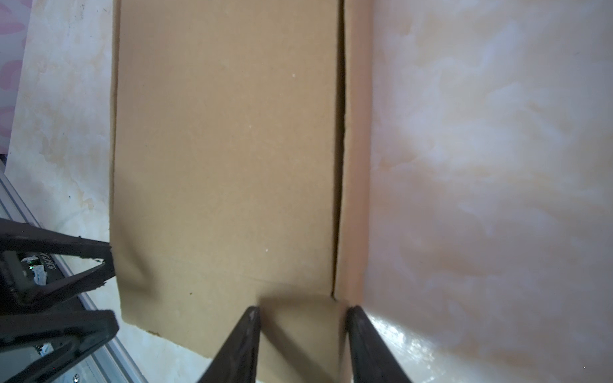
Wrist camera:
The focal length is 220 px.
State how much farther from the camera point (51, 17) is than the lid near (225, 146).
about 198 mm
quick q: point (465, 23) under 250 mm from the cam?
yes
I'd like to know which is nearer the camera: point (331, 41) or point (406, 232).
point (331, 41)
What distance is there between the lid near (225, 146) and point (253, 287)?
about 58 mm
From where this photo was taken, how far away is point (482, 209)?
about 106 mm
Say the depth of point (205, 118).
about 104 mm
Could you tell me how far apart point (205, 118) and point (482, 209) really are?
about 135 mm
